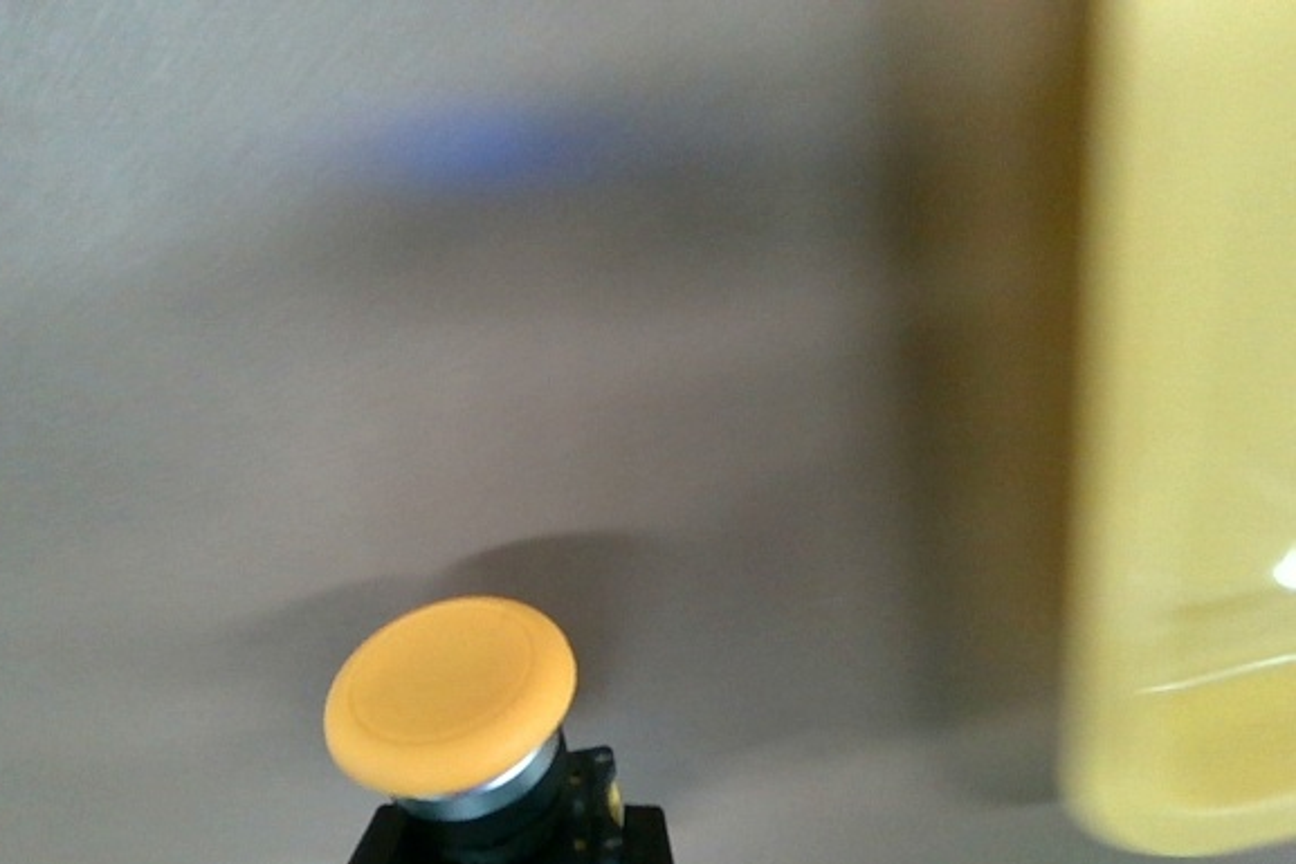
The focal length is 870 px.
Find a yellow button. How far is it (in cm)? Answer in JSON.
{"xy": [459, 685], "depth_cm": 14.3}
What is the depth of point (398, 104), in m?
0.133
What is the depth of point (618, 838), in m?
0.148
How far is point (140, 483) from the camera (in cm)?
15.8
